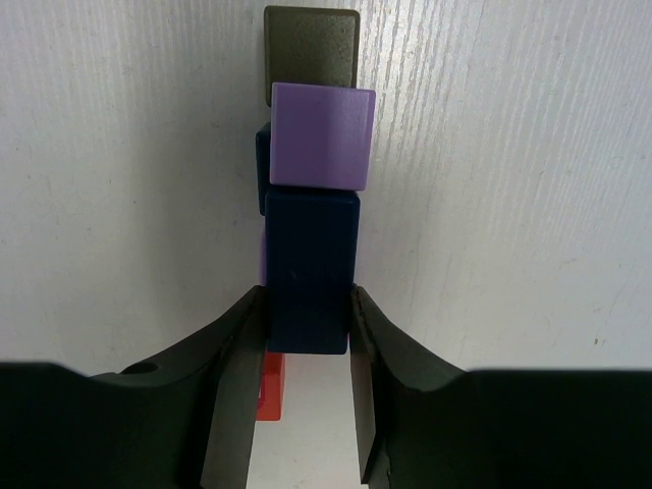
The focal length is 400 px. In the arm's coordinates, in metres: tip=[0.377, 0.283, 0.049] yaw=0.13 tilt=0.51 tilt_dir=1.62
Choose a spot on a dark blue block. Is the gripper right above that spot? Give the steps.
Dark blue block: pixel (311, 224)
Spot straight below the gripper: (309, 294)
Offset right in the picture ≈ 0.001 m
Offset up in the picture ≈ 0.031 m
Picture right, in the arm's axes = (cos(yaw), sin(yaw)) = (cos(0.13), sin(0.13)) = (0.992, 0.130)
Picture up, in the arm's axes = (-sin(yaw), cos(yaw)) = (-0.130, 0.992)
Move = offset right × picture right + offset up × picture up = 0.001 × (0.992, 0.130) + 0.031 × (-0.130, 0.992) = (-0.003, 0.031) m
Target = tip + move = (0.377, 0.283) + (-0.003, 0.031) = (0.374, 0.314) m
Distance to move = √((-0.003)² + 0.031²) = 0.031 m
Lined up (within 0.02 m)? 0.031 ≥ 0.02, so no
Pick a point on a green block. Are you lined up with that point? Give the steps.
Green block: pixel (311, 43)
Spot straight below the gripper: (309, 294)
Offset right in the picture ≈ 0.002 m
Offset up in the picture ≈ 0.084 m
Picture right, in the arm's axes = (cos(yaw), sin(yaw)) = (cos(0.13), sin(0.13)) = (0.992, 0.130)
Picture up, in the arm's axes = (-sin(yaw), cos(yaw)) = (-0.130, 0.992)
Move = offset right × picture right + offset up × picture up = 0.002 × (0.992, 0.130) + 0.084 × (-0.130, 0.992) = (-0.009, 0.084) m
Target = tip + move = (0.377, 0.283) + (-0.009, 0.084) = (0.368, 0.367) m
Distance to move = √((-0.009)² + 0.084²) = 0.084 m
Lined up (within 0.02 m)? 0.084 ≥ 0.02, so no
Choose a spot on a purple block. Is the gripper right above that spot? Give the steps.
Purple block: pixel (322, 124)
Spot straight below the gripper: (309, 294)
Offset right in the picture ≈ 0.005 m
Offset up in the picture ≈ 0.062 m
Picture right, in the arm's axes = (cos(yaw), sin(yaw)) = (cos(0.13), sin(0.13)) = (0.992, 0.130)
Picture up, in the arm's axes = (-sin(yaw), cos(yaw)) = (-0.130, 0.992)
Move = offset right × picture right + offset up × picture up = 0.005 × (0.992, 0.130) + 0.062 × (-0.130, 0.992) = (-0.003, 0.062) m
Target = tip + move = (0.377, 0.283) + (-0.003, 0.062) = (0.374, 0.345) m
Distance to move = √((-0.003)² + 0.062²) = 0.062 m
Lined up (within 0.02 m)? 0.062 ≥ 0.02, so no
